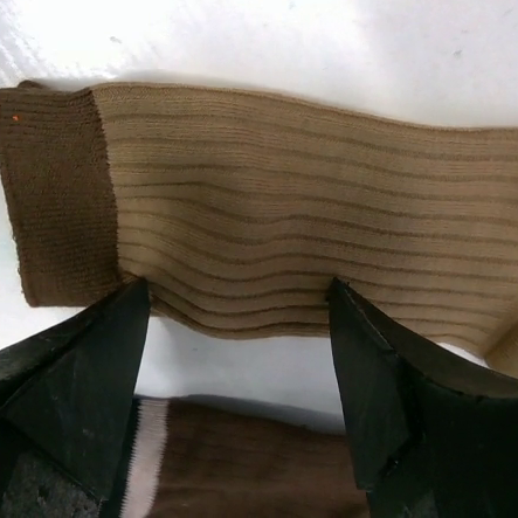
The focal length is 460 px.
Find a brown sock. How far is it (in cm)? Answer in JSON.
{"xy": [237, 199], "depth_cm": 13.4}
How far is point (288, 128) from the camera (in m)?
0.129
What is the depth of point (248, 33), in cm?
12.1
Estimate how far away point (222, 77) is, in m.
0.126
